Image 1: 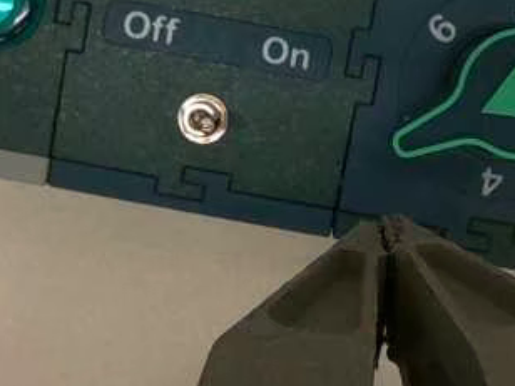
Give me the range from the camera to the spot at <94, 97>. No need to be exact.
From the viewpoint of this photo, the spot at <94, 97> is 0.24 m away.
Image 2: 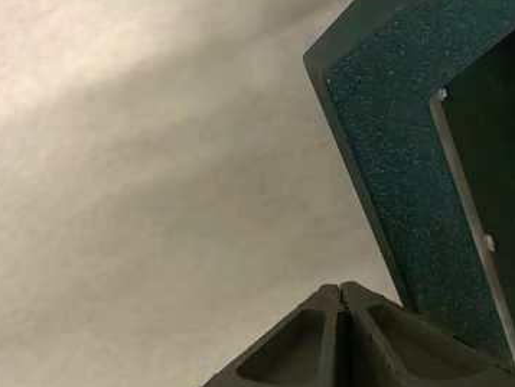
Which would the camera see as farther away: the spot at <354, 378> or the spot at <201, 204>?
Between the spot at <354, 378> and the spot at <201, 204>, the greater distance from the camera belongs to the spot at <201, 204>.
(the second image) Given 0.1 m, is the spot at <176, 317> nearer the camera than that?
Nope
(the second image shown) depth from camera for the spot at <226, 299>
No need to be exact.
Seen from the camera, the spot at <226, 299> lies at a depth of 0.21 m.
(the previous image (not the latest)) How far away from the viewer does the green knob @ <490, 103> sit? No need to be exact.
The camera depth at the green knob @ <490, 103> is 0.22 m.
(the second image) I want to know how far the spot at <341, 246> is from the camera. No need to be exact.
The spot at <341, 246> lies at roughly 0.21 m from the camera.
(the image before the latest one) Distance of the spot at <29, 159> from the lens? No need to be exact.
Looking through the camera, the spot at <29, 159> is about 0.25 m away.
